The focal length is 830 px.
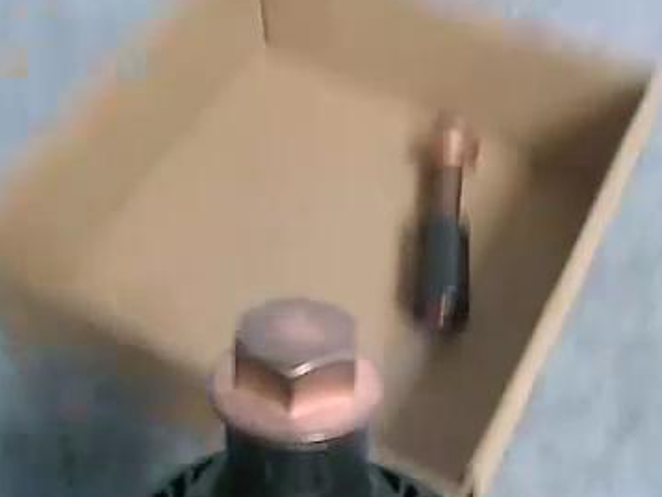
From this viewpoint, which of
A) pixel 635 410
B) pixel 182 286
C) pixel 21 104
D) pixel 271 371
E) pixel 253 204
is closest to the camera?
pixel 271 371

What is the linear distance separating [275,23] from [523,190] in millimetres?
112

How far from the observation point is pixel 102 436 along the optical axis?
0.791 feet

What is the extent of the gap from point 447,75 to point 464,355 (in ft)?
0.340

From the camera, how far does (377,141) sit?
0.312m

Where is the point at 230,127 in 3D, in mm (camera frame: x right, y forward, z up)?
(-37, 314, 45)

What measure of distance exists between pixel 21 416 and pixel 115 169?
8.3cm

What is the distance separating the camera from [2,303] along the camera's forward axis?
0.238m

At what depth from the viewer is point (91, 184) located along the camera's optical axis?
264 millimetres

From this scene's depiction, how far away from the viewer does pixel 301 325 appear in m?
0.096

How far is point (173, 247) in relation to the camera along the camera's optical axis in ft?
0.919

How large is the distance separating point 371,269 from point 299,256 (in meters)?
0.025

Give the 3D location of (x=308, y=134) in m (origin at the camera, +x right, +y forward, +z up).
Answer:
(-0.008, 0.313, 0.042)

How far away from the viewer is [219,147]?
308 mm

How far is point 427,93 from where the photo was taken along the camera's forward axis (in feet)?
1.023

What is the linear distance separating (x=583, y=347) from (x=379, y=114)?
4.63 inches

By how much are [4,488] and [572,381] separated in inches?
6.69

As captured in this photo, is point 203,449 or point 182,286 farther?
point 182,286

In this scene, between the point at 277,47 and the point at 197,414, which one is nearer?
the point at 197,414

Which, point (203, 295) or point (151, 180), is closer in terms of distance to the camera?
point (203, 295)

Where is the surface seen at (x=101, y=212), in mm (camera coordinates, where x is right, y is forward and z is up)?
(-74, 274, 12)

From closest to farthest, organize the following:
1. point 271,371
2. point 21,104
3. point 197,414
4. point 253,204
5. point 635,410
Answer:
1. point 271,371
2. point 197,414
3. point 635,410
4. point 253,204
5. point 21,104

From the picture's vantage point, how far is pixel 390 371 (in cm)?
25.5
